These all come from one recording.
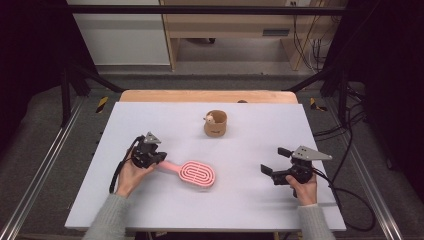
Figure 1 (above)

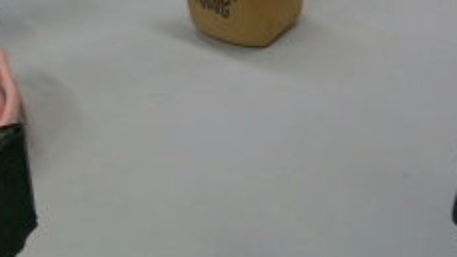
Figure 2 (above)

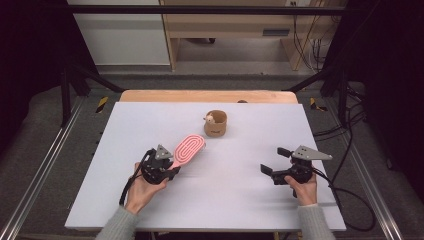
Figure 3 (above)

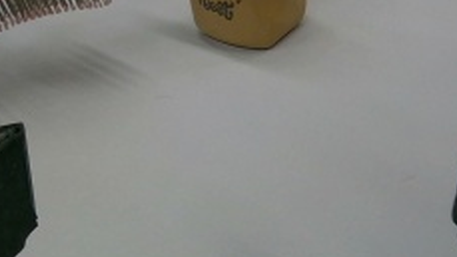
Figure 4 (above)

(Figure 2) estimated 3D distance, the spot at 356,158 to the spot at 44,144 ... 177 millimetres
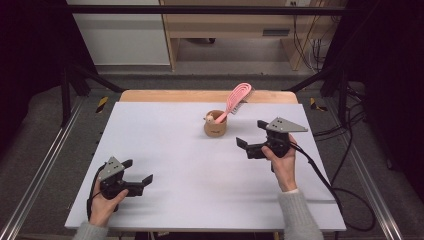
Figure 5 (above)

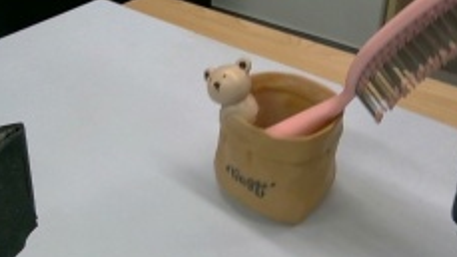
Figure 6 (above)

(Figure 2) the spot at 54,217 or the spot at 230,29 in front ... the spot at 54,217
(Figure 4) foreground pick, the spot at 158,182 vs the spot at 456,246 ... the spot at 456,246
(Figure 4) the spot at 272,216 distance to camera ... 199 millimetres
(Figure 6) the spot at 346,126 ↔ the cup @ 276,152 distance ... 143 millimetres
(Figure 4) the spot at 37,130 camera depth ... 271 millimetres
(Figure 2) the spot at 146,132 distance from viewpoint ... 252 millimetres
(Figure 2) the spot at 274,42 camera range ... 309 millimetres
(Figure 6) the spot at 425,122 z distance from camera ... 381 millimetres
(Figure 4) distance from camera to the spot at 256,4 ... 282 millimetres
